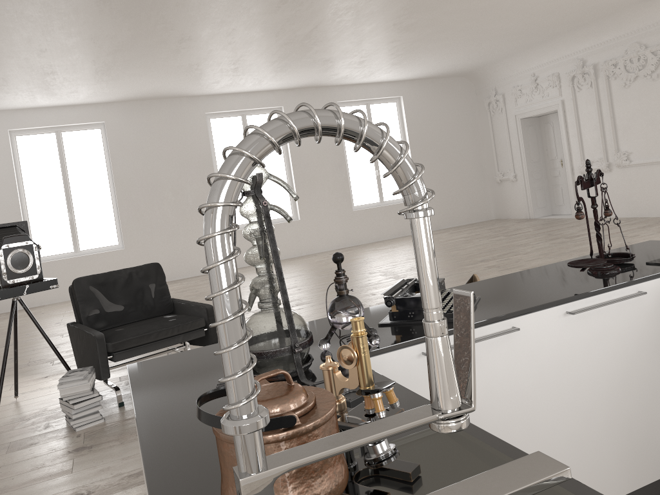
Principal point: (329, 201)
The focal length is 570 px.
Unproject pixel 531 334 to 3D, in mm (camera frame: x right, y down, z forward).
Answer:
(710, 466, 2008)

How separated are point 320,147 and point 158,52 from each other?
540 centimetres

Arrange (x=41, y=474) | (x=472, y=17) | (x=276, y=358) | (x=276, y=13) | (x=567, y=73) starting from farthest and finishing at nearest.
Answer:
(x=567, y=73) → (x=472, y=17) → (x=276, y=13) → (x=41, y=474) → (x=276, y=358)

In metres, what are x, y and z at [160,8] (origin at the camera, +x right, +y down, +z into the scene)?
(-2.00, -2.29, 6.75)

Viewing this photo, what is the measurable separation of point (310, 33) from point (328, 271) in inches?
157

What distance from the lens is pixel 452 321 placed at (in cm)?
197

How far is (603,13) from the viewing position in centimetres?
1027

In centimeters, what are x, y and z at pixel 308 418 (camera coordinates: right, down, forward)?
(-3, 28, 73)

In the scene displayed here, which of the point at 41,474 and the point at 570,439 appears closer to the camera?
the point at 570,439

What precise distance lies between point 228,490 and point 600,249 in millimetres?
2126

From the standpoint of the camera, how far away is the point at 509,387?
197 centimetres

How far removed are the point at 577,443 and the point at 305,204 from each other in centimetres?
1119

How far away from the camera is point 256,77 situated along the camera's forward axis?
37.1 ft

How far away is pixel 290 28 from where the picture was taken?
27.2 ft

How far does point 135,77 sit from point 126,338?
658 centimetres

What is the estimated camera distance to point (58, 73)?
351 inches

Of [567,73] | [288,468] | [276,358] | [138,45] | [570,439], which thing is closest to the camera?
[288,468]

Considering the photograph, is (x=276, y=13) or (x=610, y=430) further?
(x=276, y=13)

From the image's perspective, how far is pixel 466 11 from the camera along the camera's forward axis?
28.8 ft

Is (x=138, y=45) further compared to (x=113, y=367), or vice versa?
(x=138, y=45)

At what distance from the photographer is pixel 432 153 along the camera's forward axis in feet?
47.4

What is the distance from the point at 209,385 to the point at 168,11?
20.1 ft

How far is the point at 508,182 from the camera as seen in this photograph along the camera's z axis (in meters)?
14.3
